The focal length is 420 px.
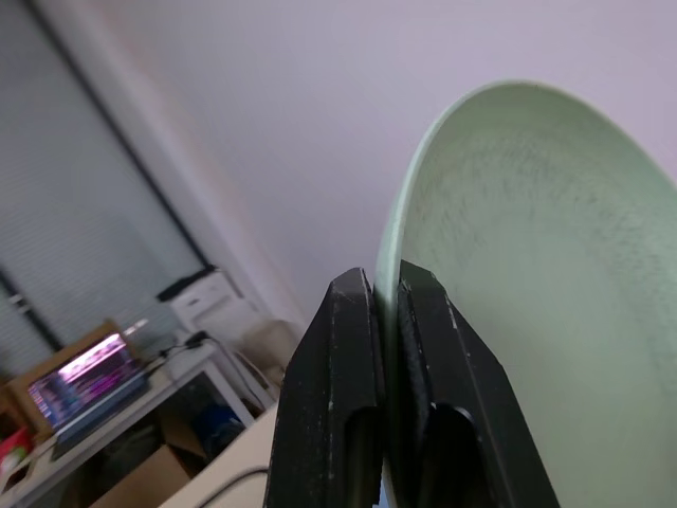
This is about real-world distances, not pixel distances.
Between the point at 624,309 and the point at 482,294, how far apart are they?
9.0 cm

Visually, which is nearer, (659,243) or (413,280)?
(413,280)

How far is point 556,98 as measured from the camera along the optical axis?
0.155 meters

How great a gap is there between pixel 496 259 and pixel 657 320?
99 mm

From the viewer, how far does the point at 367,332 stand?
6.9 centimetres

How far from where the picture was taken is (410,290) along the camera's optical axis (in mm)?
77

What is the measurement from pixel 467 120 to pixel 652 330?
0.422 feet

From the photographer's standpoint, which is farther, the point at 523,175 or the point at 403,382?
the point at 523,175

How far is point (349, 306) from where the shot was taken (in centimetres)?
7.4

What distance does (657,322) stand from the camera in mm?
178

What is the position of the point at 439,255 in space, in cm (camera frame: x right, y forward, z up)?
(3.2, 12.4, -0.1)

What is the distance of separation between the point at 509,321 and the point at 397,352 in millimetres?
75

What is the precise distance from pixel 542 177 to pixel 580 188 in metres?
0.026

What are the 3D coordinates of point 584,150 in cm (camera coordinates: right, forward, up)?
(10.3, 16.9, 4.2)

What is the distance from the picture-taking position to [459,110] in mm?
127

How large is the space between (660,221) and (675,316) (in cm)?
4.1

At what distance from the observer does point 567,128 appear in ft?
0.531

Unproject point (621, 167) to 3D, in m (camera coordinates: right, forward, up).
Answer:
(0.125, 0.178, 0.037)

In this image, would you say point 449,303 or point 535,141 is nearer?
point 449,303

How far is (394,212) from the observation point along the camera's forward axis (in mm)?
88

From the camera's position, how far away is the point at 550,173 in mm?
161
